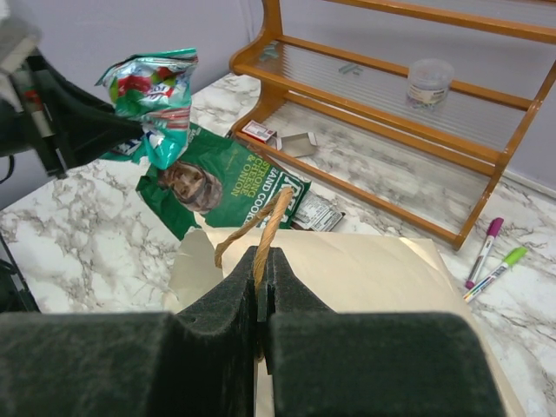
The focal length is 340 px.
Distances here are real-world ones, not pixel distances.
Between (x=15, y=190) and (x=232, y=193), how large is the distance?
21.69 inches

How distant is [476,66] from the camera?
0.521 meters

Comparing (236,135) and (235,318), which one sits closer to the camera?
(235,318)

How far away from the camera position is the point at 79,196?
0.704m

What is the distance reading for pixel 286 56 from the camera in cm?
65.1

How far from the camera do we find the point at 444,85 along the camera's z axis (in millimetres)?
468

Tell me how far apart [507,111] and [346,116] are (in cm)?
31.8

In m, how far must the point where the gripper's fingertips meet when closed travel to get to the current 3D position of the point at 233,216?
0.369

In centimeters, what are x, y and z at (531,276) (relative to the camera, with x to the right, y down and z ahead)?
(36.3, 9.6, 48.6)

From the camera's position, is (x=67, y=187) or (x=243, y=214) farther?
(x=67, y=187)

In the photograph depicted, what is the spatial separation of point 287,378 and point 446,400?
0.014 meters

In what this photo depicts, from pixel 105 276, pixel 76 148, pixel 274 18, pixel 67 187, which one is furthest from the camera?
pixel 67 187

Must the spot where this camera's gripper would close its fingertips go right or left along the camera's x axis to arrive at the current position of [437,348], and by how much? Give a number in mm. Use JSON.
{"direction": "right", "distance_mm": 22}

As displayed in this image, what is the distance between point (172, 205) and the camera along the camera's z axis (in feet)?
1.623

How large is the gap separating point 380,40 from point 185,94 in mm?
431

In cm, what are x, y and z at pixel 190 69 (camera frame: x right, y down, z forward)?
(-9.1, -14.3, 34.7)

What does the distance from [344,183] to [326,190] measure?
38 mm

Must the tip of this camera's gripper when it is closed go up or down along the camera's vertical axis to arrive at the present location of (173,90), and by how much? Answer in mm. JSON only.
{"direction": "up", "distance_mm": 139}

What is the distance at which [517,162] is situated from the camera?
1.945 ft

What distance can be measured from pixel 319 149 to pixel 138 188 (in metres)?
0.371

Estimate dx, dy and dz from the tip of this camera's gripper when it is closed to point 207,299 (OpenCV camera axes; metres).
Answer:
(-0.012, 0.005, -0.061)

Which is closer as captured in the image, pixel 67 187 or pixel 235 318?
pixel 235 318

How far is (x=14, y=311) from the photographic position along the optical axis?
539 mm

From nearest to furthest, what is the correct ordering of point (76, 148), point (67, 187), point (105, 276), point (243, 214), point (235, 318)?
point (235, 318) → point (76, 148) → point (243, 214) → point (105, 276) → point (67, 187)

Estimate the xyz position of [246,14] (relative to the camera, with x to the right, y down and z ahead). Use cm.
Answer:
(-8.8, -51.7, 89.6)

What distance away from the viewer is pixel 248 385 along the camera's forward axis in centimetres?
7.0

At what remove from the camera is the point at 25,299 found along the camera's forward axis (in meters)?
0.559
